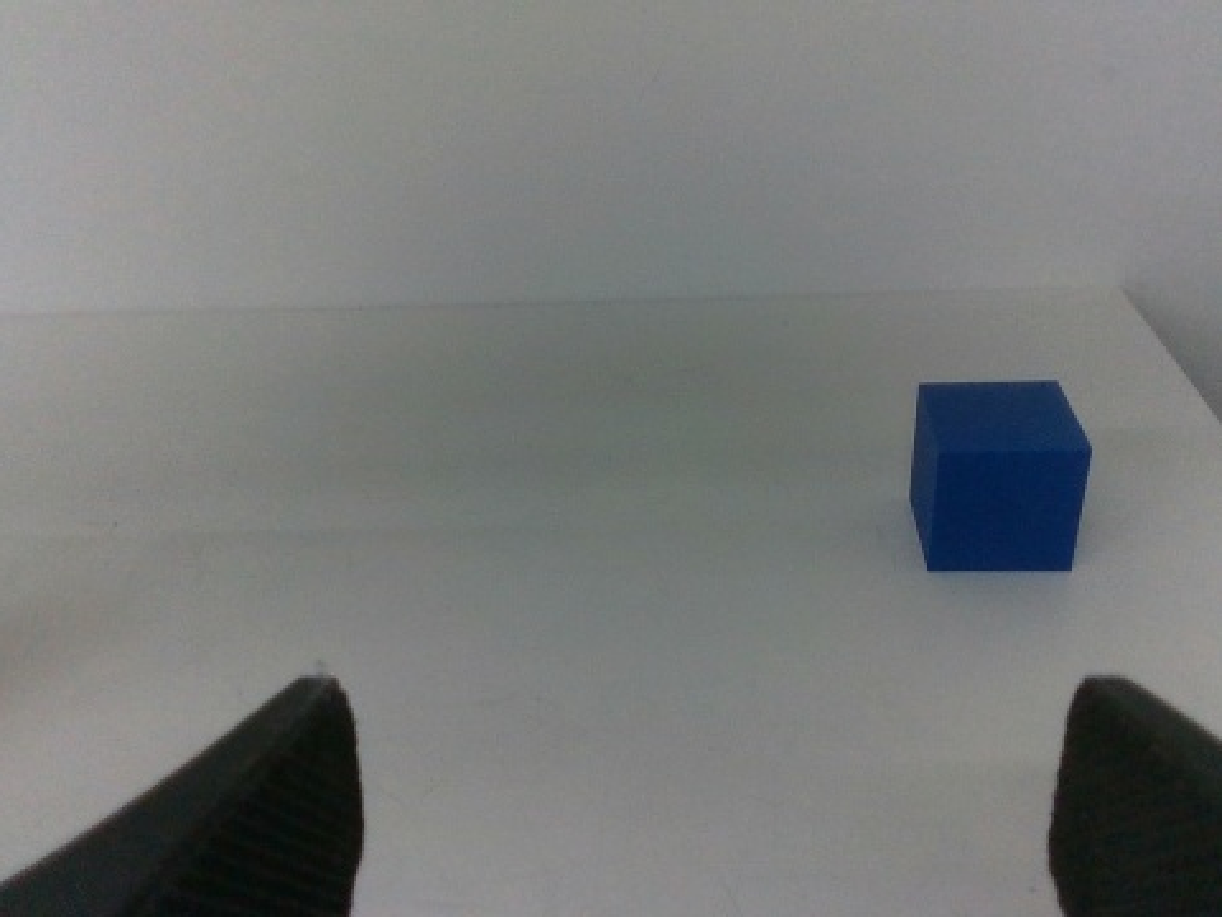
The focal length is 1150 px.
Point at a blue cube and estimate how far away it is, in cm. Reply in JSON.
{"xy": [999, 441], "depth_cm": 39.0}
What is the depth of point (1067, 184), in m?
0.599
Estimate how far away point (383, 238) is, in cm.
63.5
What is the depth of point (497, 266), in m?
0.640
